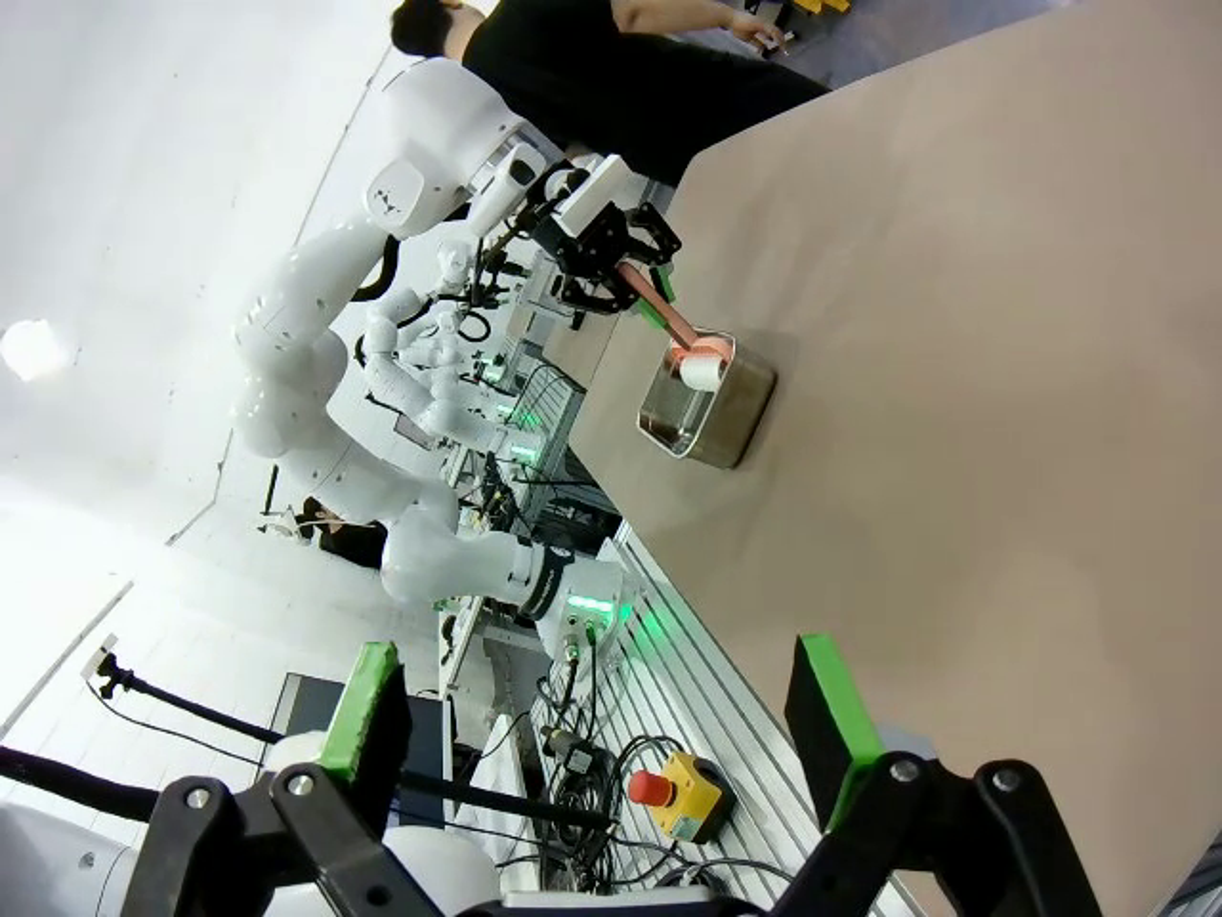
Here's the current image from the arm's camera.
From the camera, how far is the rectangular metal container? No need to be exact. It's roughly 620 millimetres from the lens.
